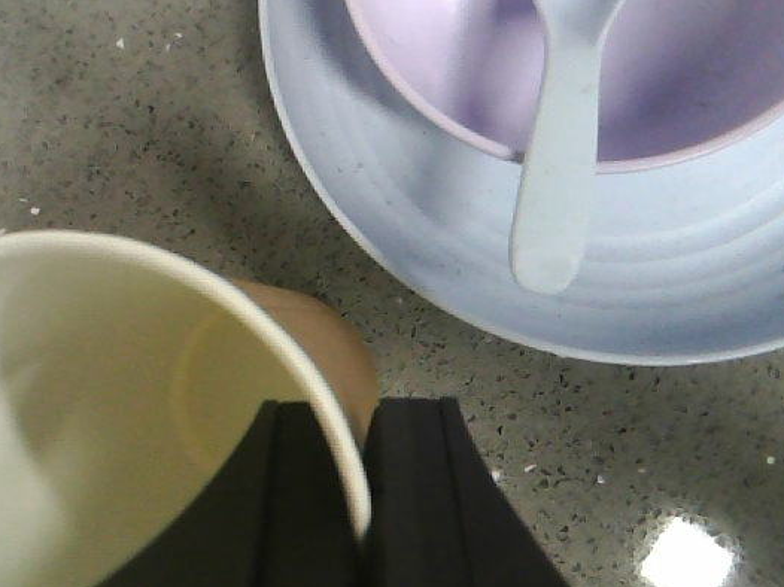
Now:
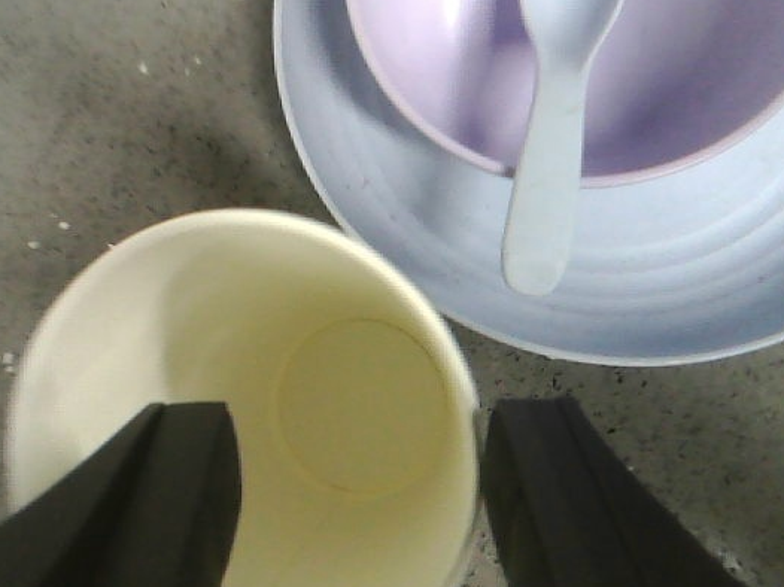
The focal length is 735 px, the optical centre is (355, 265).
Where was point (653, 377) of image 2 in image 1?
[667, 374]
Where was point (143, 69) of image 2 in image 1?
[120, 44]
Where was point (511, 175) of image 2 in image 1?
[520, 160]
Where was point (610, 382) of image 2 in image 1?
[621, 379]
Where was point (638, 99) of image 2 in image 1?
[655, 74]
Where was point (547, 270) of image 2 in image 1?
[560, 262]
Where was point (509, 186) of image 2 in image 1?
[517, 172]
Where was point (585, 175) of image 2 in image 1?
[600, 159]
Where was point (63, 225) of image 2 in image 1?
[34, 211]
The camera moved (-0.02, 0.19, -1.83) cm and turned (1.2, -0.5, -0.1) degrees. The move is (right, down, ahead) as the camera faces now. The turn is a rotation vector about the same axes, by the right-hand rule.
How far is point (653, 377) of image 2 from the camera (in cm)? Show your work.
Same point in image 1: (667, 374)
Lens distortion: small
With the camera's turn undone = (667, 374) rotated by (-1.2, 0.5, 0.1) degrees = (675, 391)
Shift in x = 675 - 653 = 22 px
Pixels from centre = 675 - 355 = 320 px
Depth = (focal length * move right - pixels from centre * move ahead) / shift = (735 * (-0.02) - 320 * (-1.83)) / 22 = (-14.7 - (-585.6)) / 22 = 570.9 / 22 = 25.9 cm
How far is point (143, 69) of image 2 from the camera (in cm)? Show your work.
Same point in image 1: (120, 44)
Lens distortion: small
With the camera's turn undone = (120, 44) rotated by (-1.2, 0.5, 0.1) degrees = (129, 61)
Shift in x = 129 - 143 = -14 px
Pixels from centre = 129 - 355 = -226 px
Depth = (focal length * move right - pixels from centre * move ahead) / shift = (735 * (-0.02) - (-226) * (-1.83)) / (-14) = (-14.7 - 413.58) / (-14) = -428.28 / (-14) = 30.6 cm
